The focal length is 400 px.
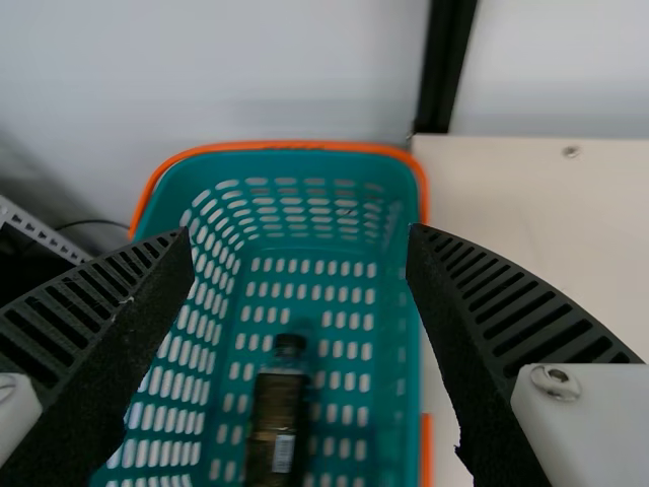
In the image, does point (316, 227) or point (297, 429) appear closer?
point (297, 429)

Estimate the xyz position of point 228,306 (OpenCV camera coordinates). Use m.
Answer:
(-0.125, 0.091, 0.516)

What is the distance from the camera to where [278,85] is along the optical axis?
486 millimetres

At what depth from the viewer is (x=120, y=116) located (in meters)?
0.567

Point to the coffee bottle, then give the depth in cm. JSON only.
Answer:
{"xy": [276, 412], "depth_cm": 40.5}

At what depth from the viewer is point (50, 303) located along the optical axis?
0.290ft

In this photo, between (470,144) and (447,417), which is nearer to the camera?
(447,417)

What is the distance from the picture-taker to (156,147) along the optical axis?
62.4cm

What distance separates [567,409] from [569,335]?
2.4 cm

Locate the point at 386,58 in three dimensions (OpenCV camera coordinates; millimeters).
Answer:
(68, -196, 433)

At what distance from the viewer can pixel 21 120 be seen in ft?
1.976

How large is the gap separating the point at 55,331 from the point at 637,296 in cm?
43.4

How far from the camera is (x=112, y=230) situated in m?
0.920

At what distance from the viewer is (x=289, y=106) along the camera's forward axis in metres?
0.512

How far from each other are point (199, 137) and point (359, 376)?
406mm

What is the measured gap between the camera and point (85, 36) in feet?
1.494

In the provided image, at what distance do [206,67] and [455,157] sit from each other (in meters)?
0.313

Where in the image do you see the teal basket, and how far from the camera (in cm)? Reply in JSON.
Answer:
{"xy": [264, 165], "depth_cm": 44.0}

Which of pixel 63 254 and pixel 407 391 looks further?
pixel 63 254
